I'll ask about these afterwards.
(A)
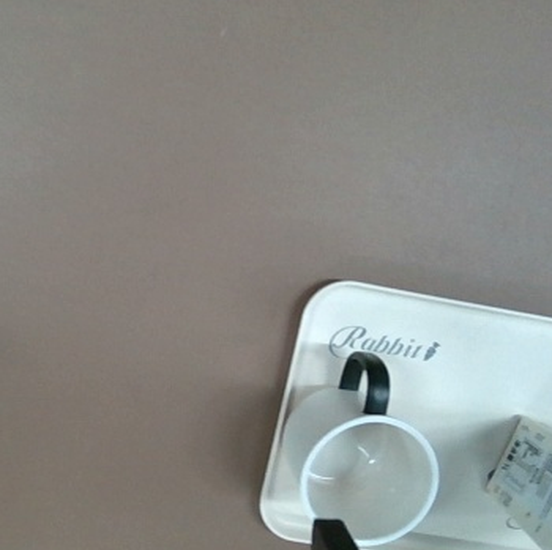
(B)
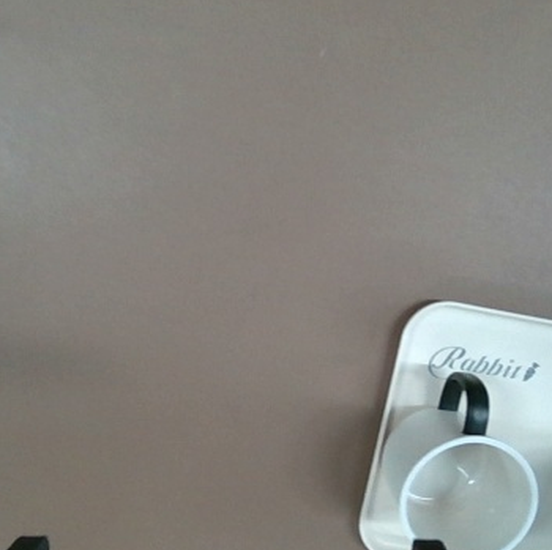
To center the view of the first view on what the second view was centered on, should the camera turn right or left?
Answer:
left
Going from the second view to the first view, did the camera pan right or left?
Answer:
right
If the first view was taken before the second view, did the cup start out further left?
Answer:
yes
